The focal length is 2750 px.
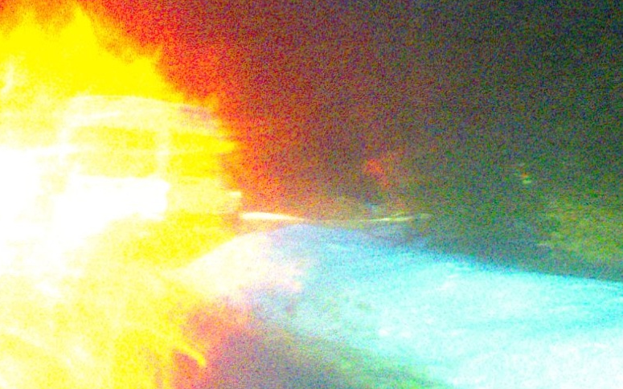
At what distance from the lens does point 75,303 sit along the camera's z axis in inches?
1033

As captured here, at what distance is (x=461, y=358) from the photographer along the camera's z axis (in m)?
19.1

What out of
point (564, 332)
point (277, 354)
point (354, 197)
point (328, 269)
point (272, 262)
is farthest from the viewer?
point (354, 197)

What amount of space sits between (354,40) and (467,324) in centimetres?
5410

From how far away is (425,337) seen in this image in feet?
68.6

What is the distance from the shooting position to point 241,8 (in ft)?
243

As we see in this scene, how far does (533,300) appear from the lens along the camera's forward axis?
840 inches

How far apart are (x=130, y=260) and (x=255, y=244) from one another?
1177 cm

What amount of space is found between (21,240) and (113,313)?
1.12 metres

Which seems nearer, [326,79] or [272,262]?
[272,262]

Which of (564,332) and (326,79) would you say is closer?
(564,332)

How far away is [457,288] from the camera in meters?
23.4

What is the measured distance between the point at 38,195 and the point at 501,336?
7768 millimetres

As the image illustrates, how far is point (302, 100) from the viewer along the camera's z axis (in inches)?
2906

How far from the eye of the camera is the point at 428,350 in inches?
797

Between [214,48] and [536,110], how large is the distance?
131 feet

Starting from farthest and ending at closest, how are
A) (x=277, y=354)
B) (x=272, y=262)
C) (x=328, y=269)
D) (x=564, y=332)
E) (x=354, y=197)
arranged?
(x=354, y=197)
(x=272, y=262)
(x=328, y=269)
(x=277, y=354)
(x=564, y=332)

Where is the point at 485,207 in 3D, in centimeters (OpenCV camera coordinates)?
(230, 18, 3647)

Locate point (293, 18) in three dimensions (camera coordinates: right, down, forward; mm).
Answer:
(-472, -4686, 73891)

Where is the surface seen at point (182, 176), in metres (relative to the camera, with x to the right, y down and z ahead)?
(-2.15, -0.30, 46.20)

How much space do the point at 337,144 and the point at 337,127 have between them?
18.4 inches

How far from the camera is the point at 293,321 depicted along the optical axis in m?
24.8

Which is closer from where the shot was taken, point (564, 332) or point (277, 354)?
point (564, 332)
